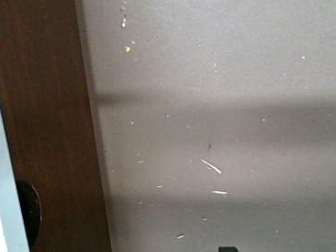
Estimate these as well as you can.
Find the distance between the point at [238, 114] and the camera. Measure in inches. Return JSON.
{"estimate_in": 9.8}
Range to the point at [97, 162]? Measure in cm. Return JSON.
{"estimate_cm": 26.9}
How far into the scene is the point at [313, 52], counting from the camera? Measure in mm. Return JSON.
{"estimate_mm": 230}
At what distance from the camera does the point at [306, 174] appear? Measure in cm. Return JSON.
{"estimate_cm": 25.0}
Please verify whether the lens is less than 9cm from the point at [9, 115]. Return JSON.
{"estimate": false}
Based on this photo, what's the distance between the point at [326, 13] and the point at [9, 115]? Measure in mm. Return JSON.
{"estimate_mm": 193}
